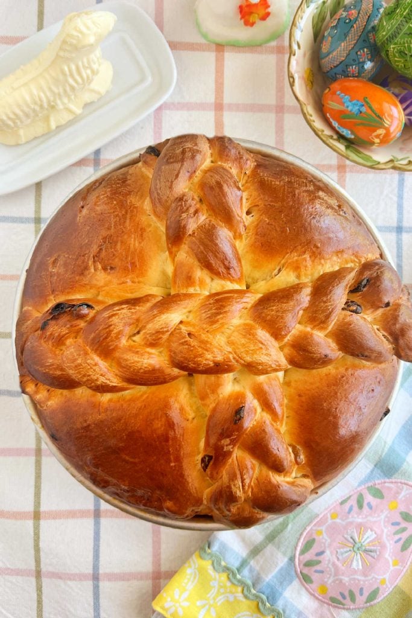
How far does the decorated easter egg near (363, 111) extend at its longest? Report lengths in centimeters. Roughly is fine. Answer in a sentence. Judging from the image, the decorated easter egg near (363, 111) is about 6 cm long.
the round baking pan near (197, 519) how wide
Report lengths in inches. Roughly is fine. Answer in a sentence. To fit around the round baking pan near (197, 519), the fingers should spread 10 in.
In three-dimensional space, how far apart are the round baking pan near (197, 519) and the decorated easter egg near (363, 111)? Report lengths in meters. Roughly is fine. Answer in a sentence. The distance from the round baking pan near (197, 519) to the decorated easter egg near (363, 111) is 0.29 m.
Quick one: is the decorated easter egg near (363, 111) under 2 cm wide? No.
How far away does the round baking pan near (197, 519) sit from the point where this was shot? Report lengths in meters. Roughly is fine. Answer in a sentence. The round baking pan near (197, 519) lies at roughly 0.54 m from the camera.
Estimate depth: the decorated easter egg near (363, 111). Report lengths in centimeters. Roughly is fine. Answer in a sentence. The depth of the decorated easter egg near (363, 111) is 60 cm.
